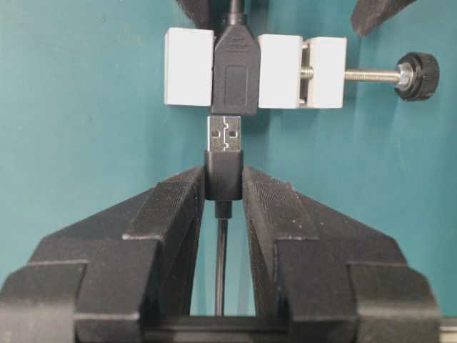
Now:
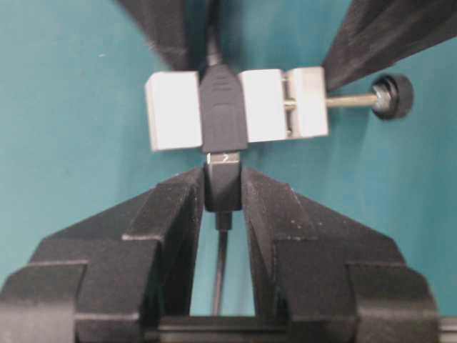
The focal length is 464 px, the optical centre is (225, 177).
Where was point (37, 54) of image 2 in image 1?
[53, 23]
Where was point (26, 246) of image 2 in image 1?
[47, 216]
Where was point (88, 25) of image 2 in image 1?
out of view
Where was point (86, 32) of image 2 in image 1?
out of view
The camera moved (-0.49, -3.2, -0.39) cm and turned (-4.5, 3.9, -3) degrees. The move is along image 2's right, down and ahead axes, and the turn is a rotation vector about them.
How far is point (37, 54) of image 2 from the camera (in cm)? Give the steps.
Match in image 1: (53, 23)
Lens distortion: small
Corrected for the turn = (53, 23) rotated by (4.5, -3.9, 3) degrees = (20, -34)
Shift in y = -34 - 54 = -88 px
Pixels from centre = -34 - 177 = -211 px
Depth = (focal length * move down - pixels from centre * move ahead) / shift = (464 * (-3.2) - (-211) * (-0.39)) / (-88) = (-1484.8 - 82.29) / (-88) = -1567.09 / (-88) = 17.8 cm
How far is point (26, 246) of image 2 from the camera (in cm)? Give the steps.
Match in image 1: (47, 216)
Lens distortion: small
Corrected for the turn = (47, 216) rotated by (4.5, -3.9, 3) degrees = (9, 170)
Shift in y = 170 - 246 = -76 px
Pixels from centre = 170 - 177 = -7 px
Depth = (focal length * move down - pixels from centre * move ahead) / shift = (464 * (-3.2) - (-7) * (-0.39)) / (-76) = (-1484.8 - 2.73) / (-76) = -1487.53 / (-76) = 19.6 cm
